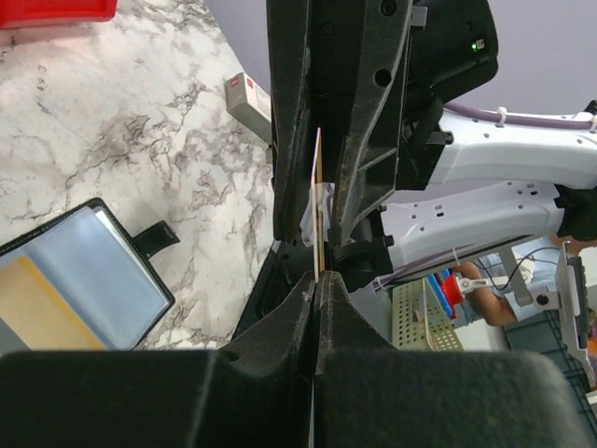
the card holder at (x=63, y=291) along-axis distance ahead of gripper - 5.1 cm
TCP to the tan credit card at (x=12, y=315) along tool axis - 2.4 cm
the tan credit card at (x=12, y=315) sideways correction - 17.1 cm left
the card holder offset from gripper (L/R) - 16.5 cm left
